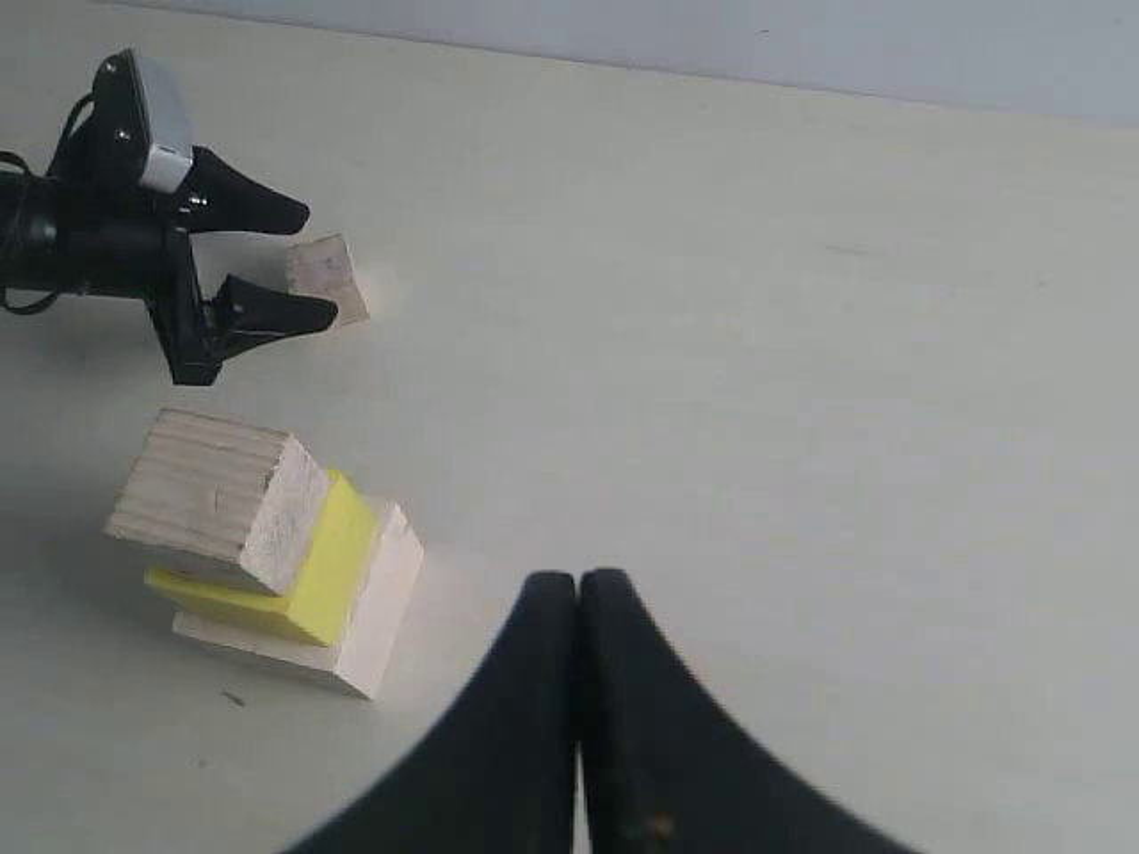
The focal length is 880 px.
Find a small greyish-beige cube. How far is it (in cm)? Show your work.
Pixel: (223, 497)
Edges: (134, 465), (310, 533)
Span in pixels = sqrt((310 - 134)^2 + (533 - 465)^2) = 189 px
True span ≈ 6.7 cm
Depth = focal length * true span / span in pixels = 880 * 6.7 / 189 = 31.2 cm
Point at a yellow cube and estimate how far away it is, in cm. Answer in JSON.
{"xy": [310, 614], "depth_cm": 35.8}
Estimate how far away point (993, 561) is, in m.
0.472
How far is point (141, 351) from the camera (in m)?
0.550
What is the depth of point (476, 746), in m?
0.076
